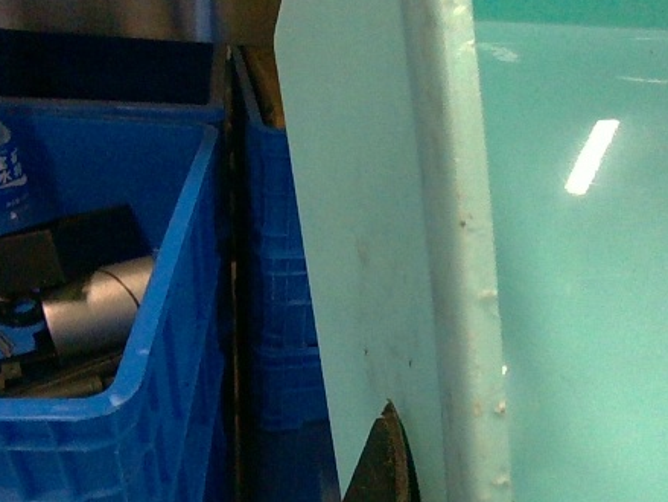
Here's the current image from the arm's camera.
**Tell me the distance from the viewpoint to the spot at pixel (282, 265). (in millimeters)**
693 mm

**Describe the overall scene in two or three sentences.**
A pale green panel with a chipped, worn edge stands upright in the foreground, with a smooth, shiny green surface to its right. On the left are plastic crates, one of them holding a silvery cylinder and various dark items. A dark pointed tip pokes up at the bottom of the view.

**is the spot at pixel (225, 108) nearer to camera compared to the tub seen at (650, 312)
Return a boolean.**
false

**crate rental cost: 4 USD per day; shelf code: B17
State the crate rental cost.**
4 USD per day

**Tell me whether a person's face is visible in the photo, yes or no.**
No, there isn't one.

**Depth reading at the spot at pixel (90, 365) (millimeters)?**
548 mm

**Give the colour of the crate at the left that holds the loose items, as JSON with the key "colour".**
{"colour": "blue"}

